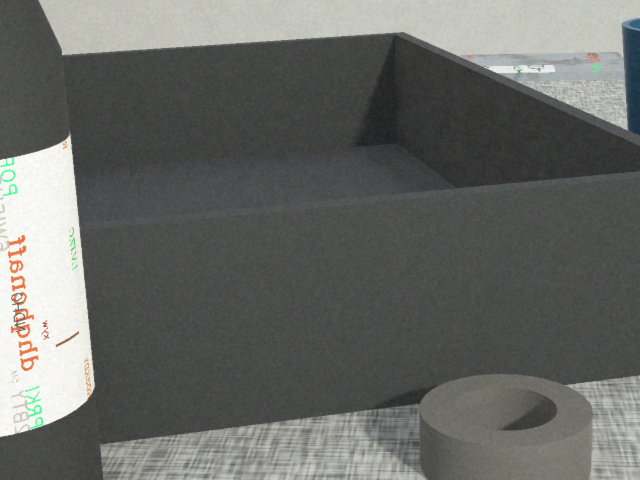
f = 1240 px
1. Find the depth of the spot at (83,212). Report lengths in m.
0.688 m
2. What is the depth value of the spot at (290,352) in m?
0.423 m
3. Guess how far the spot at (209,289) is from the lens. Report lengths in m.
0.410 m
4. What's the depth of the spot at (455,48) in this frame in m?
3.204 m
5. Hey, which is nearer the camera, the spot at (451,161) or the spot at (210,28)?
The spot at (451,161)
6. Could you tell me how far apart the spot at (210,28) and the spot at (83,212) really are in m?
2.545 m
